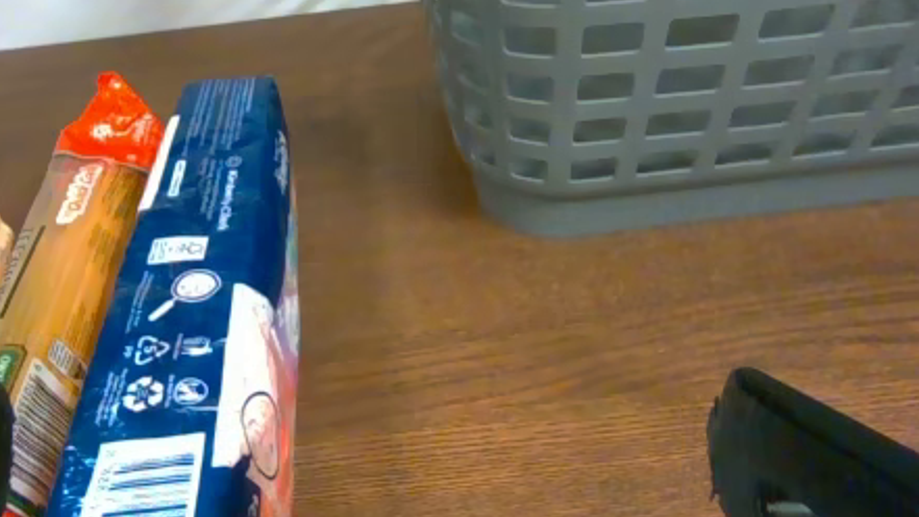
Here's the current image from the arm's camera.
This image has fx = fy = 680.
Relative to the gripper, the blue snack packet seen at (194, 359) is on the left.
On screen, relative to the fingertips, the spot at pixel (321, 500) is lower.
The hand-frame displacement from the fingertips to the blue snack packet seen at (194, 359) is 0.061 m to the left, 0.078 m down and 0.099 m forward.
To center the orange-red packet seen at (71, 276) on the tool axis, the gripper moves 0.127 m to the left and 0.086 m down.
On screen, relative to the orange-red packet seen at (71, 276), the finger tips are lower.
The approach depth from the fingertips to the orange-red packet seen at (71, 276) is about 0.156 m.
